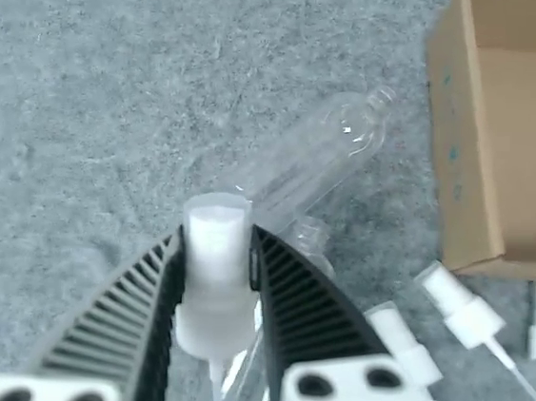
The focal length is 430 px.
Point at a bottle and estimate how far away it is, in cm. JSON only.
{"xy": [291, 173], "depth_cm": 27.6}
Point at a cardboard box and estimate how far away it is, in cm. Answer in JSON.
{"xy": [487, 42], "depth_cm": 29.8}
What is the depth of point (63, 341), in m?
0.088
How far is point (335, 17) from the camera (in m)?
0.314
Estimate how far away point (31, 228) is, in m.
0.272
